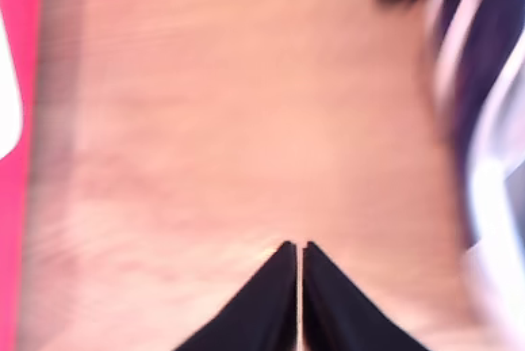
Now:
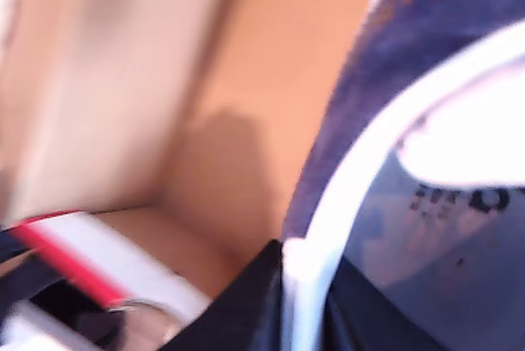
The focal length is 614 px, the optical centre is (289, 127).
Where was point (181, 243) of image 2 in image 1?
out of view
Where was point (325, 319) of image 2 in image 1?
on the gripper
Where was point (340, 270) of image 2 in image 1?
on the gripper
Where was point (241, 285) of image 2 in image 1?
on the gripper
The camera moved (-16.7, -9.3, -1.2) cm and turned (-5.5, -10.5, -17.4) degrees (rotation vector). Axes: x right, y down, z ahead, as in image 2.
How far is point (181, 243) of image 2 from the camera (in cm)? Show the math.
Same point in image 1: out of view, so can't triangulate
Depth by eye: about 39.4 cm
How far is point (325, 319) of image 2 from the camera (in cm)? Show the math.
Same point in image 1: it moves with the camera, so can't triangulate
Depth by eye: about 10.6 cm
